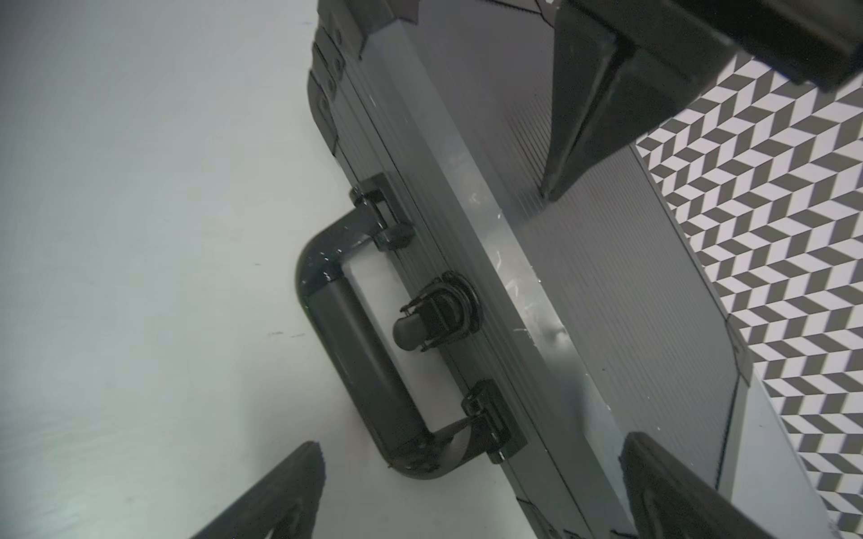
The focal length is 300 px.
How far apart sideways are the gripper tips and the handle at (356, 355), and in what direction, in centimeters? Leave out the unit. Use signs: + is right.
-4.8
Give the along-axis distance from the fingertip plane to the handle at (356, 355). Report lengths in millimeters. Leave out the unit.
58
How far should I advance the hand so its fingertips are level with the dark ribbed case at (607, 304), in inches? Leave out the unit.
3.2
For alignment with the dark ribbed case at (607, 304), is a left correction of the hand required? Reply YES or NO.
NO
